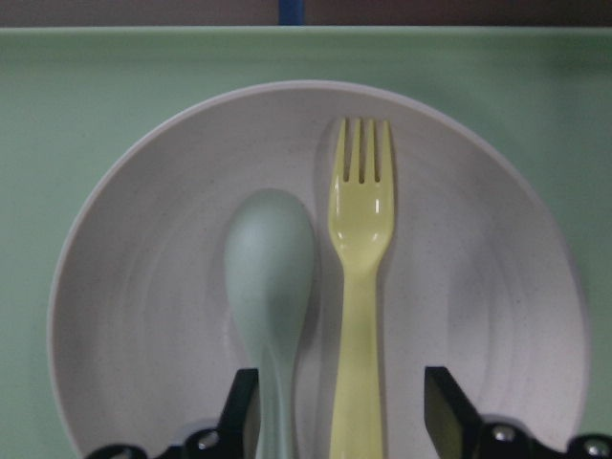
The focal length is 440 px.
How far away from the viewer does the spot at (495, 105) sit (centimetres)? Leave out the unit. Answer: 18
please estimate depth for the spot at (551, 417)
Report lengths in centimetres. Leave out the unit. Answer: 17
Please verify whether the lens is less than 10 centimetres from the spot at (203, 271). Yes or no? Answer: No
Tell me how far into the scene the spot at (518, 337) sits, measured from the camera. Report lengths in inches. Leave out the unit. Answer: 7
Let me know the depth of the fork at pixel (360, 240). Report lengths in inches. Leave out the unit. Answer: 7
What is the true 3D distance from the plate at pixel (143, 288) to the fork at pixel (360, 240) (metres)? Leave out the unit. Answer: 0.09
